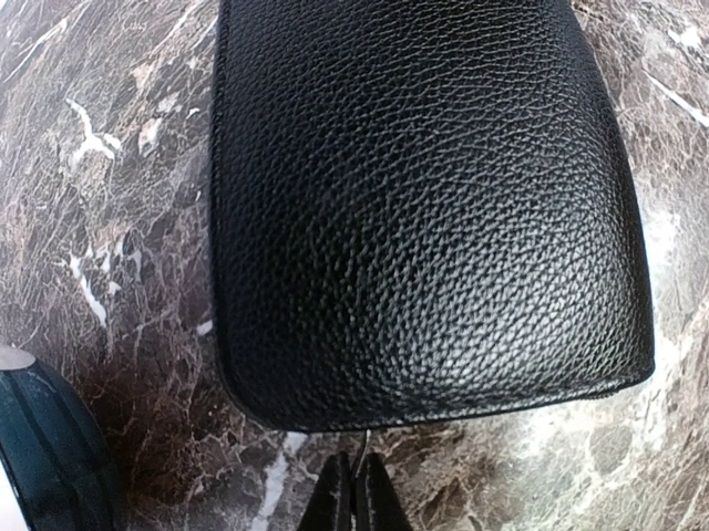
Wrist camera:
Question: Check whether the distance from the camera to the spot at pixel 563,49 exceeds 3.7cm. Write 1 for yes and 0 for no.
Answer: 1

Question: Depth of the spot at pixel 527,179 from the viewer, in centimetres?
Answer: About 8.6cm.

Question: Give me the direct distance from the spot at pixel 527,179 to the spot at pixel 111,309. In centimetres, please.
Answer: About 15.2cm.

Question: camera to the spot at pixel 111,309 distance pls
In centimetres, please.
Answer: About 13.2cm.

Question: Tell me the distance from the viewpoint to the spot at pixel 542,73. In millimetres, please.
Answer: About 87mm.

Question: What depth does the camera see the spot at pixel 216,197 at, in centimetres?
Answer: About 10.3cm.

